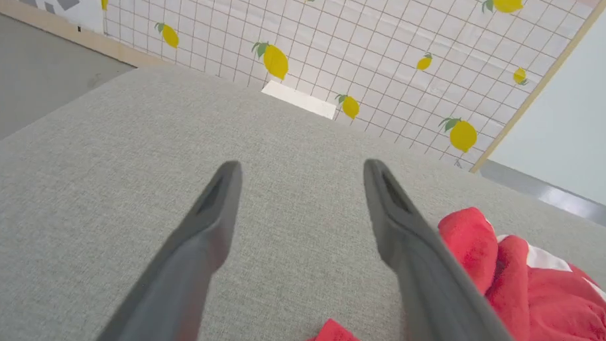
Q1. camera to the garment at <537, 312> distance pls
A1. 10.1 inches

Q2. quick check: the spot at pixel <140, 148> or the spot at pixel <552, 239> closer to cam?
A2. the spot at pixel <140, 148>

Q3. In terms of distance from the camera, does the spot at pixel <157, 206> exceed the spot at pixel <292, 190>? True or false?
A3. false

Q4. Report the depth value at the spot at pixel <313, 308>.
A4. 9.4 inches

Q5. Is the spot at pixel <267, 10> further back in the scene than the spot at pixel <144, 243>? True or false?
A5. true

